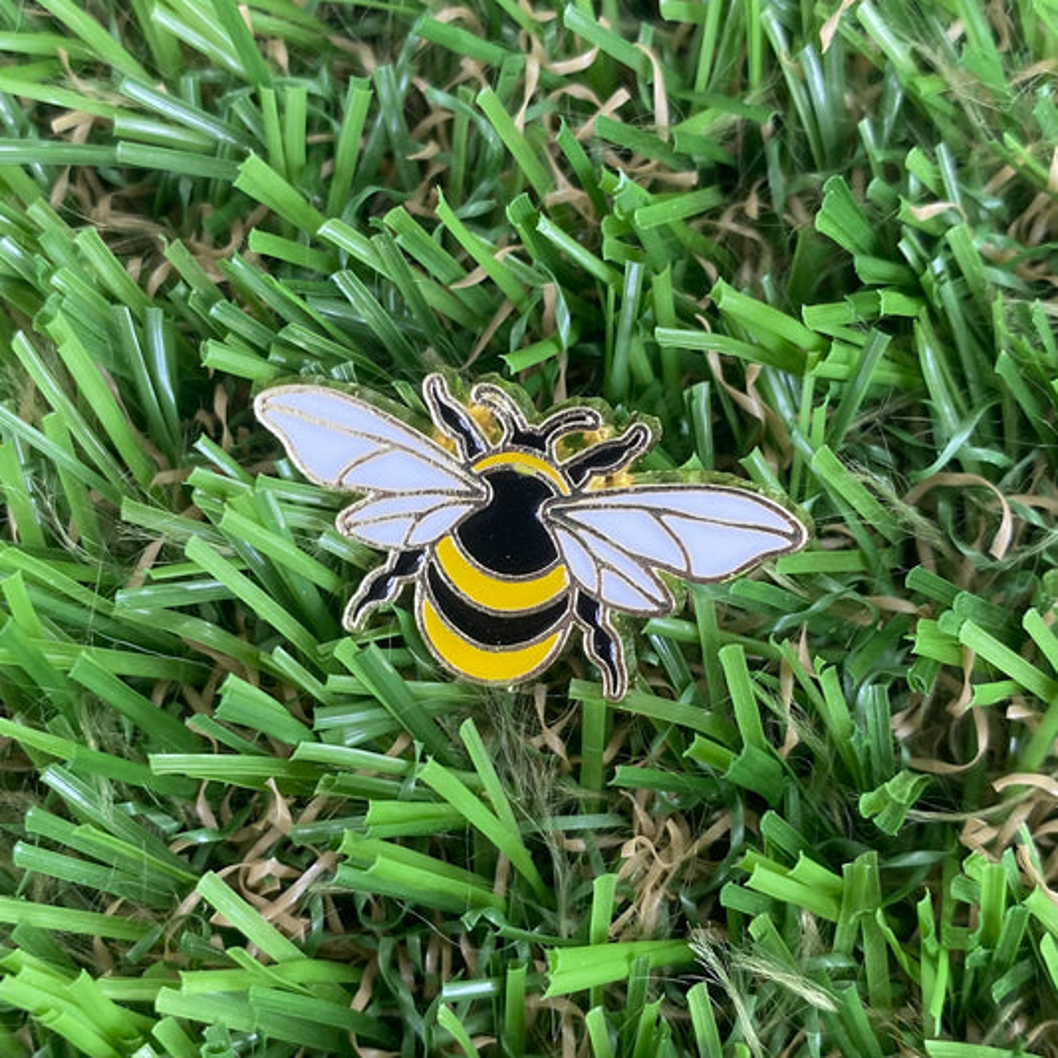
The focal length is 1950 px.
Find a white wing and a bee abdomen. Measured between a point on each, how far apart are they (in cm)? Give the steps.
White wing: pixel (665, 538), depth ≈ 12.0 cm
Bee abdomen: pixel (489, 632), depth ≈ 12.1 cm
Gap across the image ≈ 1.2 cm
Depth gap = 12.1 - 12.0 = 0.1 cm
Total distance = √(gap across the image² + depth gap²) = √(1.2² + 0.1²) = 1.2 cm
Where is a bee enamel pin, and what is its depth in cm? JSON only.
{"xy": [517, 525], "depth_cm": 12.2}
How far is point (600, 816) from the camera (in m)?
0.119
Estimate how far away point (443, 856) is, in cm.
12.1
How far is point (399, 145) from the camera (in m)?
0.135
